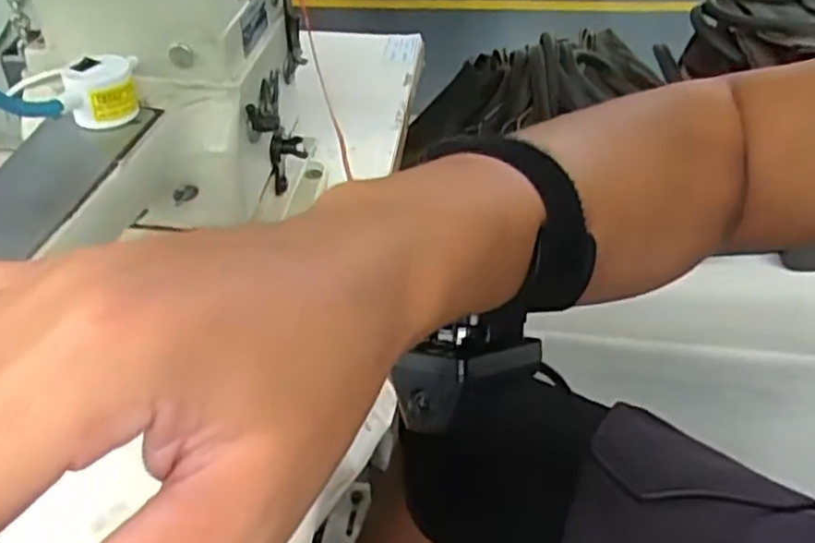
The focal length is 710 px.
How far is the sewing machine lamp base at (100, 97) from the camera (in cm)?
40.6
